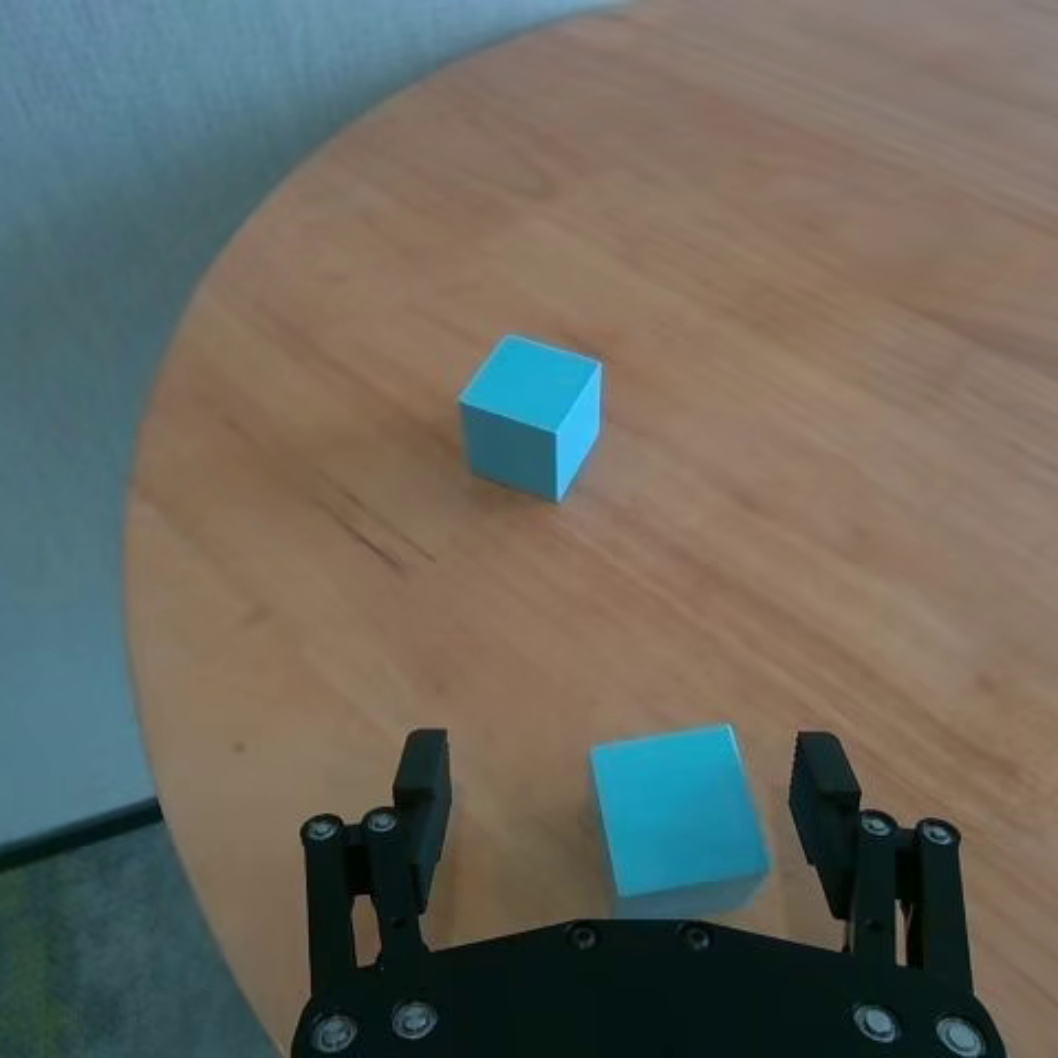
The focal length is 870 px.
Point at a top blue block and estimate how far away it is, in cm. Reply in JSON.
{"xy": [530, 384], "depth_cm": 23.9}
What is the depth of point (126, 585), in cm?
23.7
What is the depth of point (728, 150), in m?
0.365
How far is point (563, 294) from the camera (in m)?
0.309
